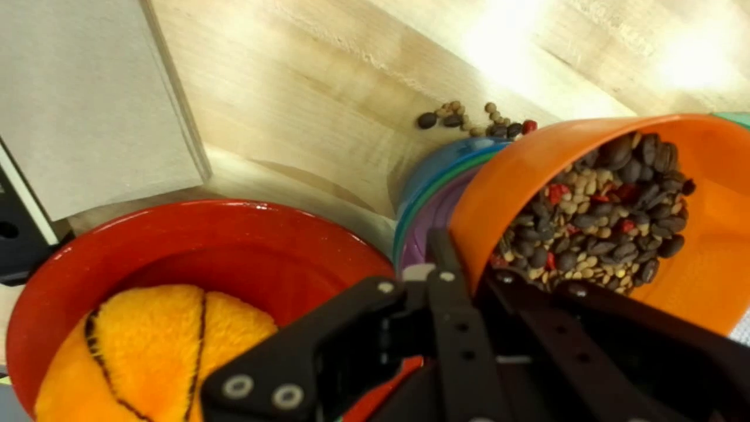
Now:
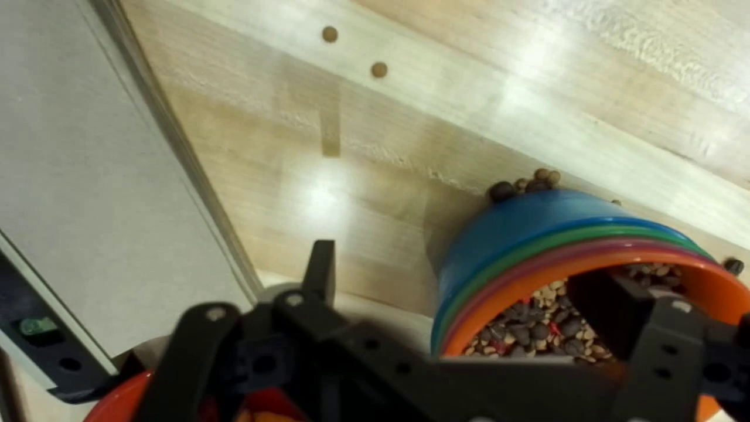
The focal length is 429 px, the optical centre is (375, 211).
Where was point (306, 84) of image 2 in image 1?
out of view
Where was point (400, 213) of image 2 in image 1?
[337, 94]
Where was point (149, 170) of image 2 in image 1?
[111, 17]
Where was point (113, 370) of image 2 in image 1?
[53, 239]
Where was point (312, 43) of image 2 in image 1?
out of view
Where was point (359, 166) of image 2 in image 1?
[302, 42]
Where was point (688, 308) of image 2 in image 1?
on the gripper
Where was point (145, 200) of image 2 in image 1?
[103, 47]
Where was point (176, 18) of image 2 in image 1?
out of view
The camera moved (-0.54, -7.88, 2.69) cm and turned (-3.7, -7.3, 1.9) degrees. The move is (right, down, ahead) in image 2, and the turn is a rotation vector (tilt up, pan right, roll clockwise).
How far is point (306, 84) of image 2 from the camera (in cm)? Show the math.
Match in image 1: out of view, so can't triangulate
Depth by eye ≈ 16.8 cm
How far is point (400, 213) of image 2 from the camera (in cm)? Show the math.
Match in image 1: (337, 94)
Lens distortion: small
Corrected for the turn = (337, 94) rotated by (3.7, 7.3, -1.9) degrees = (387, 65)
Disparity in y = 65 - 213 = -148 px
Pixels from centre = 65 - 211 = -146 px
Depth = (focal length × move down - pixels from centre × move ahead) / disparity = (429 × (-7.88) - (-146) × 2.69) / (-148) = (-3380.52 - (-392.74)) / (-148) = -2987.78 / (-148) = 20.2 cm
